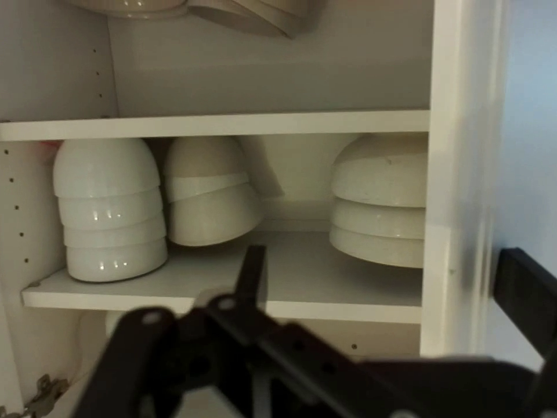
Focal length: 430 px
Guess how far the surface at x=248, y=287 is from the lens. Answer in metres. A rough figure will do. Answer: About 0.13 m
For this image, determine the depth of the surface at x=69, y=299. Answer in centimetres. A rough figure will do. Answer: About 50 cm
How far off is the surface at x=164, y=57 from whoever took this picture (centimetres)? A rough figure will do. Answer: About 68 cm
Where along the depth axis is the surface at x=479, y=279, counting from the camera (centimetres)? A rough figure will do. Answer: About 15 cm
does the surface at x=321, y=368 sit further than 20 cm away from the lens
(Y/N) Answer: N
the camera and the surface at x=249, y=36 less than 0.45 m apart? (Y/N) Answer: N
